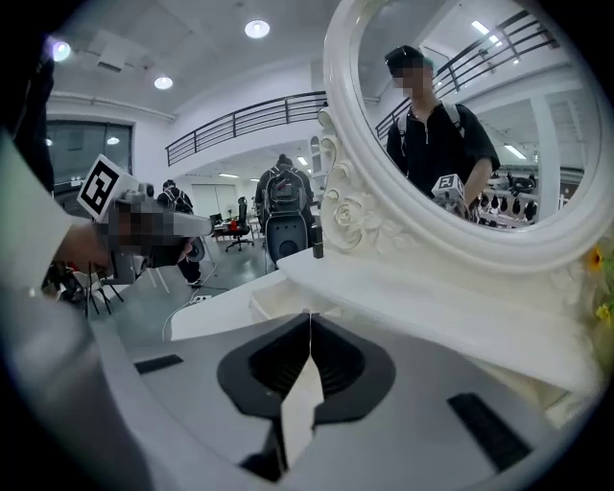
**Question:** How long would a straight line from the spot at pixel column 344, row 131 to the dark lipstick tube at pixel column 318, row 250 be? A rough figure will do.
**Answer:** 25 cm

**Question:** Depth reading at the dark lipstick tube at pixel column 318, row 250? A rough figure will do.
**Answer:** 32 cm

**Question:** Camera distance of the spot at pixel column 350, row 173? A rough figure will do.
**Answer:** 25 cm

